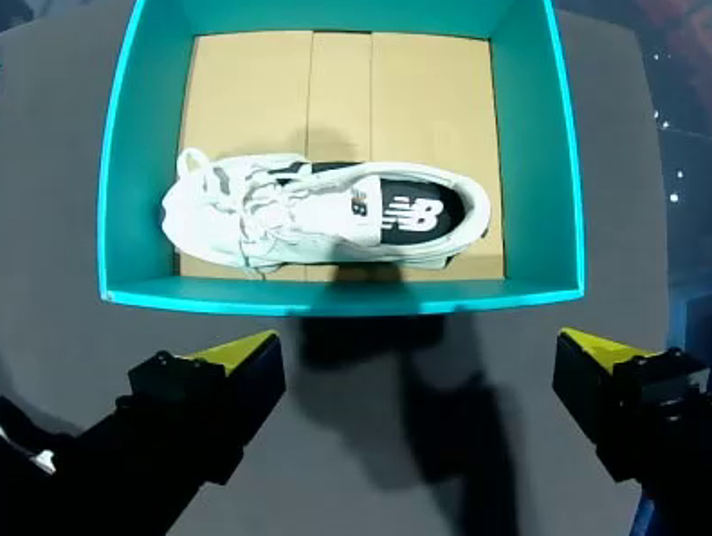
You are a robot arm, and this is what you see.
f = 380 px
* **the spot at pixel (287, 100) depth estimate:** 37 centimetres
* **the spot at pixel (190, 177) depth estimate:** 31 centimetres
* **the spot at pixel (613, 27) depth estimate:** 39 centimetres
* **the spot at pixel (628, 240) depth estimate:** 41 centimetres
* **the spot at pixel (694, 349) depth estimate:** 43 centimetres
